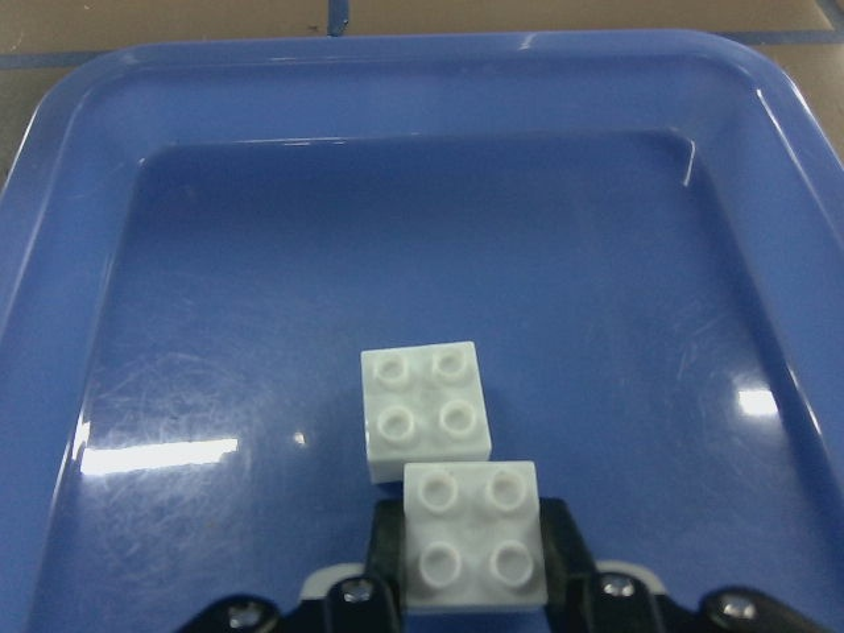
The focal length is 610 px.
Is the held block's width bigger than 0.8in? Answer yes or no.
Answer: yes
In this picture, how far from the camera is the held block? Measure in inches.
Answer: 5.5
